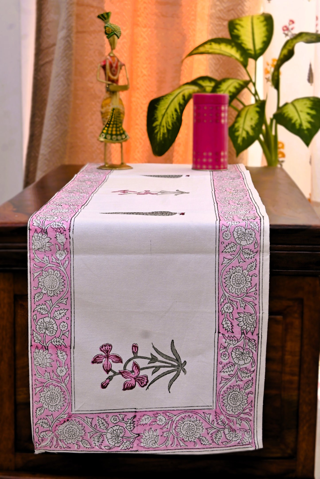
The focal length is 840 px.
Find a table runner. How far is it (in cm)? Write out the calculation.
Position in the image: (148, 312)
Opposite edges: (134, 451), (165, 166)
Span in the image = sqrt((165 - 134)**2 + (451 - 166)**2) = 287 px
Real span ~ 45.6 cm
Depth = focal length * real span / span in the image = 840 * 45.6 / 287 = 133.5 cm
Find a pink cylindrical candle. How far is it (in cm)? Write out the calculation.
Position in the image: (209, 131)
Opposite edges: (209, 168), (210, 93)
Span in the image = sqrt((210 - 209)**2 + (168 - 93)**2) = 75 px
Real span ~ 16.1 cm
Depth = focal length * real span / span in the image = 840 * 16.1 / 75 = 180.3 cm
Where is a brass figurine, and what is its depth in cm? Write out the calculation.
Position in the image: (113, 95)
Opposite edges: (110, 11), (114, 168)
Span in the image = sqrt((114 - 110)**2 + (168 - 11)**2) = 157 px
Real span ~ 33.3 cm
Depth = focal length * real span / span in the image = 840 * 33.3 / 157 = 178.2 cm
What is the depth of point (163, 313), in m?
1.32
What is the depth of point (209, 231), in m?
1.30
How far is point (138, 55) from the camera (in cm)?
219.5
